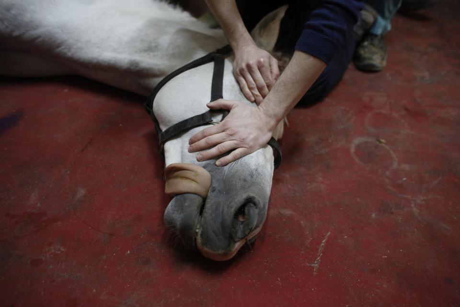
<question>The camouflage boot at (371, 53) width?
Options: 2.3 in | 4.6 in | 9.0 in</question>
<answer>4.6 in</answer>
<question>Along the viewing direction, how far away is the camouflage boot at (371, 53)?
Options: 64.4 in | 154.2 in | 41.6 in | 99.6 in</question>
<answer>41.6 in</answer>
